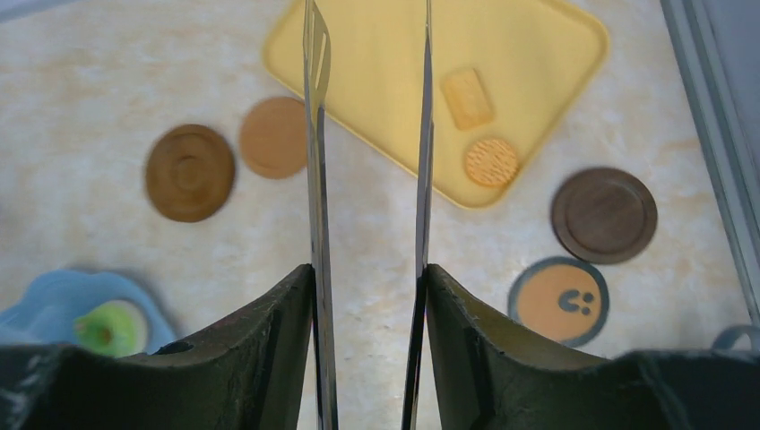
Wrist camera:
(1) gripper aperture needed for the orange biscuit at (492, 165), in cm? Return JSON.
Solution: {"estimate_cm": 4.9}
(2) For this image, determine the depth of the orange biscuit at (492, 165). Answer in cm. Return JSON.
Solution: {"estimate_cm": 36.6}
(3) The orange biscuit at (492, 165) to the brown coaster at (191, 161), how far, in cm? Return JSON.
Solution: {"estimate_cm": 32.2}
